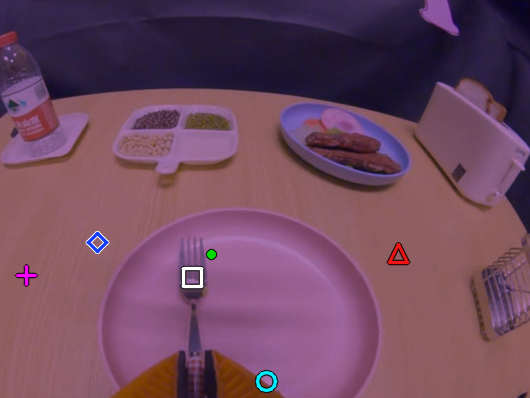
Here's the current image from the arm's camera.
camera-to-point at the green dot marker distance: 0.225 m
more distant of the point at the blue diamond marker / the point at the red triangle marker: The point at the red triangle marker
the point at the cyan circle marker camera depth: 0.152 m
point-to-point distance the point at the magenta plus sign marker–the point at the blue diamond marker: 0.080 m
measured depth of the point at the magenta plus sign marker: 0.166 m
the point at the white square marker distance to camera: 0.196 m
